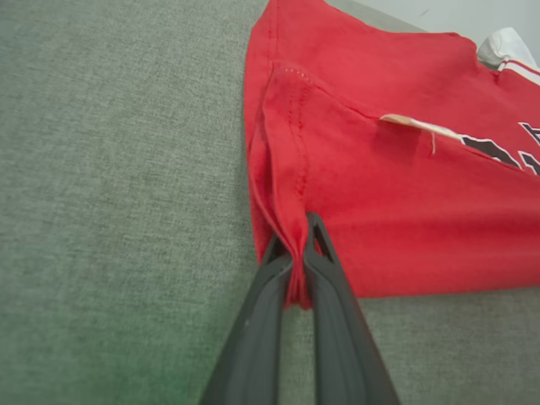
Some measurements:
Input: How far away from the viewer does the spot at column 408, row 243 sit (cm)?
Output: ~11 centimetres
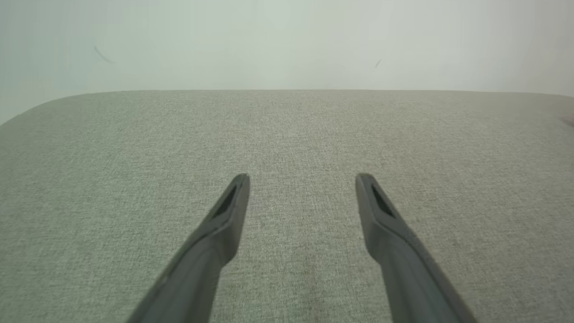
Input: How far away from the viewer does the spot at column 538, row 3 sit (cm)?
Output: ~52 centimetres
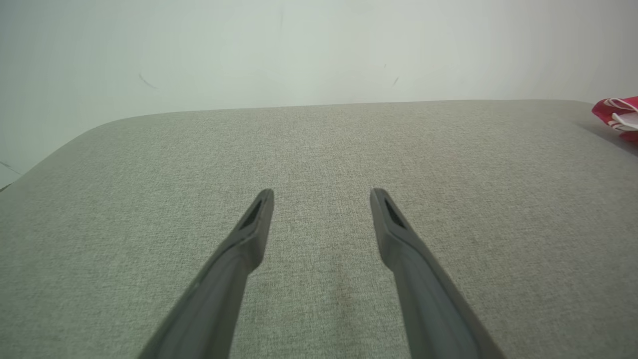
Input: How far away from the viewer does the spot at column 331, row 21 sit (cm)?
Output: ~45 centimetres
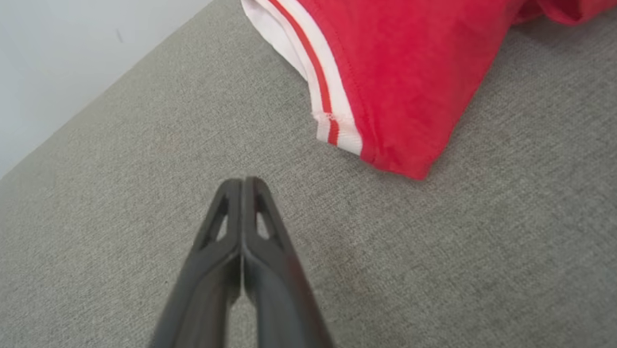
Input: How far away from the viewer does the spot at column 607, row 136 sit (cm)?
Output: ~14 centimetres
